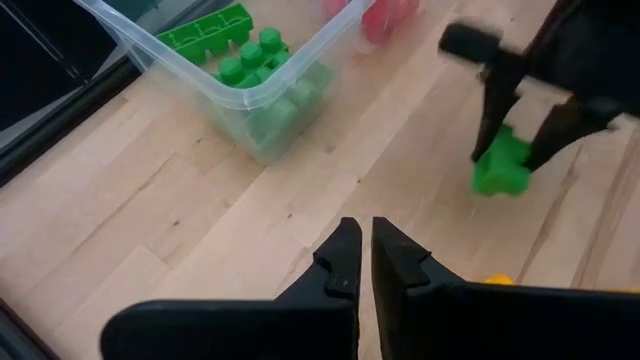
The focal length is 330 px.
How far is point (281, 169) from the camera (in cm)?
36.1
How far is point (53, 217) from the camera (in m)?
0.33
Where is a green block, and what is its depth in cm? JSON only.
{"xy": [501, 174], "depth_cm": 26.3}
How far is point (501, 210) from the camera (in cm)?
35.3
